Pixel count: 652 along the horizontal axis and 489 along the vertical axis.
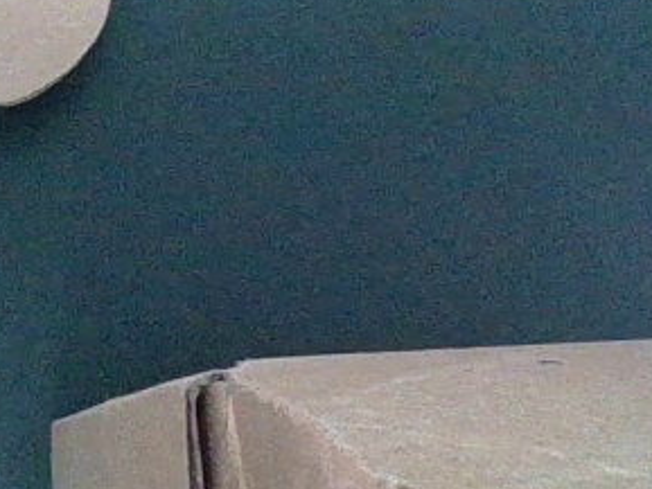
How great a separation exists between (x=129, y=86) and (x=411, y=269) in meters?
0.12

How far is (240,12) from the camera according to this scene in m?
0.32

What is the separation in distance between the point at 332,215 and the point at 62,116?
0.10 meters

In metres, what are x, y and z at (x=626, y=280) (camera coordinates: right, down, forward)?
(0.118, 0.015, 0.357)

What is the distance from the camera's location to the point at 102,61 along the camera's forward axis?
0.957 feet

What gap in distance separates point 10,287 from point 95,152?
2.04 inches

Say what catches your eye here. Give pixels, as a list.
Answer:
- box (639, 476)

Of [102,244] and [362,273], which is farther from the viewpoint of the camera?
[362,273]

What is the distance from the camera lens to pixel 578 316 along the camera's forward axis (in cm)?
34.5

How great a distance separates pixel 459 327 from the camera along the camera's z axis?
1.062ft

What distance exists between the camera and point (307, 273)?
0.30 m

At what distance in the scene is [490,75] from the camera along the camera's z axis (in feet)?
1.15

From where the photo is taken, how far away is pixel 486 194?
339 millimetres

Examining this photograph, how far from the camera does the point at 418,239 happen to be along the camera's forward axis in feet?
1.06

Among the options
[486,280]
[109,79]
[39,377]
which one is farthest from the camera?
[486,280]

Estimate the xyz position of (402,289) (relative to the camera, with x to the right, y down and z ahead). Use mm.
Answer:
(27, 16, 318)

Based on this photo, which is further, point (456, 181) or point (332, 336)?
point (456, 181)

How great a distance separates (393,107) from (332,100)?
24mm
